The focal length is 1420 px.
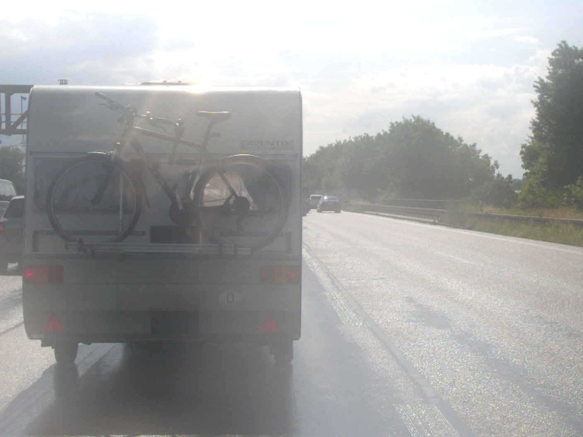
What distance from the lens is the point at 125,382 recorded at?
434 inches

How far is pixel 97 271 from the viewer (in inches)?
418

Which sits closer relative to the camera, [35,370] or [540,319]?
[35,370]

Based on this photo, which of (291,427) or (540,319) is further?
(540,319)

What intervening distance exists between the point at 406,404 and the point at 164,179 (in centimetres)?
244

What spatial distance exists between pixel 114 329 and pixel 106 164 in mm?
1254

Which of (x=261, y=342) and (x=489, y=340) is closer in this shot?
(x=261, y=342)

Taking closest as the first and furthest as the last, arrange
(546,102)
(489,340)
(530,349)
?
1. (530,349)
2. (489,340)
3. (546,102)

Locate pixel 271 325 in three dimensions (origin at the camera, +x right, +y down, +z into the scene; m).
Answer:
(-0.15, 0.80, 10.74)

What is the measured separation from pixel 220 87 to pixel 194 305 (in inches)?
67.5

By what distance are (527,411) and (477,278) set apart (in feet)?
53.6

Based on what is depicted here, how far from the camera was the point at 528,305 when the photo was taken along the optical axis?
64.4 ft

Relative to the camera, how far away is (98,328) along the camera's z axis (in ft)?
35.2

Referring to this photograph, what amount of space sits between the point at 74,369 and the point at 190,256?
2.58 metres

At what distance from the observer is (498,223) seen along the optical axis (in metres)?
63.6

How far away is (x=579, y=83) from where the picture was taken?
218 feet

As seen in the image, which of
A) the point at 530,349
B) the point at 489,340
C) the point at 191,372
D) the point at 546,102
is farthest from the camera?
the point at 546,102

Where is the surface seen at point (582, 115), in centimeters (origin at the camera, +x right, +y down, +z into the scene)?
(1381, -485, 6739)

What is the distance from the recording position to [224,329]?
10.7 metres

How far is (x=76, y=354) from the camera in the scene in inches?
422

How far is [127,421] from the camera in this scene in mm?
9417

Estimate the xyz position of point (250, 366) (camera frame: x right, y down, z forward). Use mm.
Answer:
(-308, 1115, 10774)

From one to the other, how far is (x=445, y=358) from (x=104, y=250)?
4150 mm
